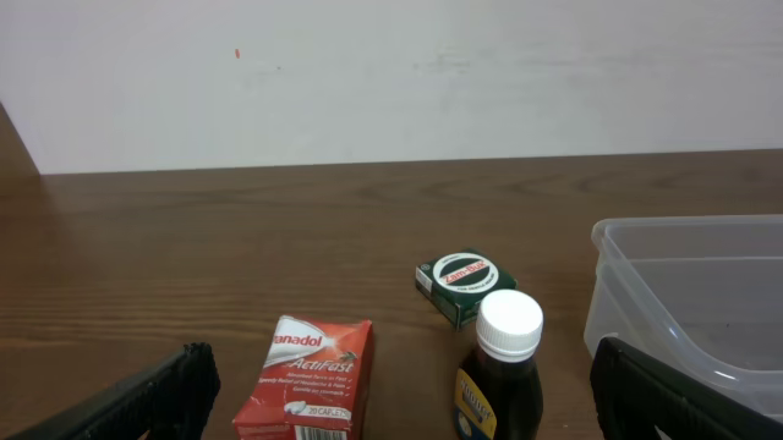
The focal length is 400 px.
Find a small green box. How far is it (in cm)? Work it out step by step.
Position in the image: (460, 275)
Edges: (433, 303), (488, 260)
Apparent span = sqrt((488 - 433)^2 + (303 - 260)^2) = 70 px
Real span ≈ 6.2 cm
Depth = focal length * real span / apparent span = 400 * 6.2 / 70 = 35.4 cm
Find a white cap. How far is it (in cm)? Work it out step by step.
Position in the image: (509, 324)
Edges: (510, 290), (510, 362)
Apparent span = 362 - 290 = 72 px
Real span ≈ 3.4 cm
Depth = focal length * real span / apparent span = 400 * 3.4 / 72 = 18.9 cm
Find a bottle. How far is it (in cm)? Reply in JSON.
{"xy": [498, 399], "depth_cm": 19.8}
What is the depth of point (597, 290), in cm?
26.7
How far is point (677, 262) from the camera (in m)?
0.270
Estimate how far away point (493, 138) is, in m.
0.605
